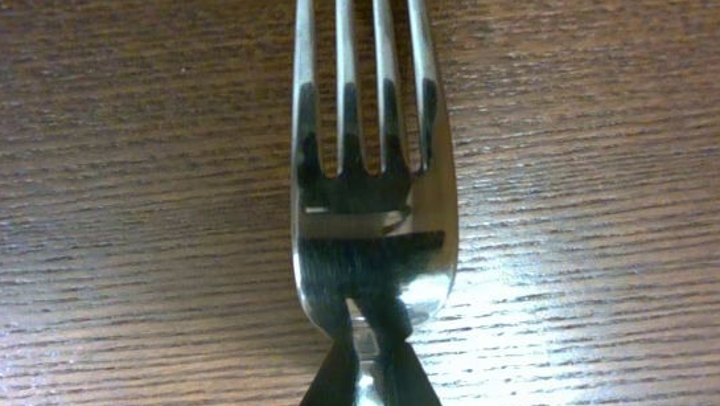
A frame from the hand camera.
> Does the spot at pixel (61, 87) fall at a range of less than 4 centimeters from the camera? Write 1 for yes and 0 for no.
0
> Does the spot at pixel (256, 184) fall at a range of less than 3 centimeters from the camera? Write 1 for yes and 0 for no.
0
> Does the spot at pixel (500, 114) fall at a range of less than 4.9 centimeters from the camera? Write 1 for yes and 0 for no.
0
> Does the spot at pixel (618, 187) fall at a range of less than 4 centimeters from the camera? Write 1 for yes and 0 for no.
0
> Does the spot at pixel (217, 60) fall at a range of less than 20 centimeters from the camera? Write 1 for yes and 0 for no.
1
